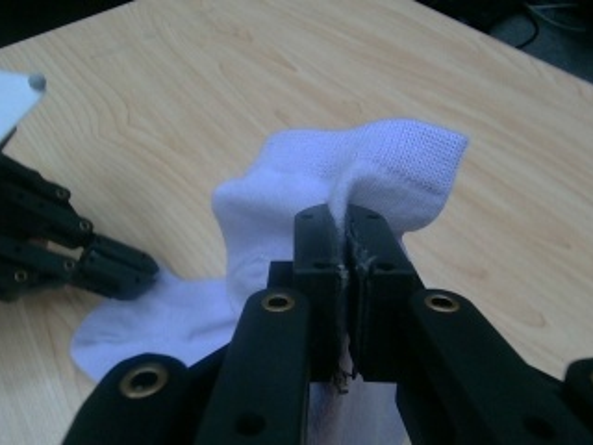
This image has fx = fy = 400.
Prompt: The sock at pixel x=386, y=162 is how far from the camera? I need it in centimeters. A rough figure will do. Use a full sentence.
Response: The estimated depth of the sock at pixel x=386, y=162 from the camera is 10 cm.

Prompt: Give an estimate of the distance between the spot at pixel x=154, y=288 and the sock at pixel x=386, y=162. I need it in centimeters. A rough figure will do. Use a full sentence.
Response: The direct distance between the spot at pixel x=154, y=288 and the sock at pixel x=386, y=162 works out to 19 cm.

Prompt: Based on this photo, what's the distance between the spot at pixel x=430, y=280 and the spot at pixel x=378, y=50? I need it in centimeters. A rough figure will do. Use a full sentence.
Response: The Euclidean distance from the spot at pixel x=430, y=280 to the spot at pixel x=378, y=50 measures 26 cm.

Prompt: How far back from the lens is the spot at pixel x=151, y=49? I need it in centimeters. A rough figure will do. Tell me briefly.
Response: The depth of the spot at pixel x=151, y=49 is 41 cm.

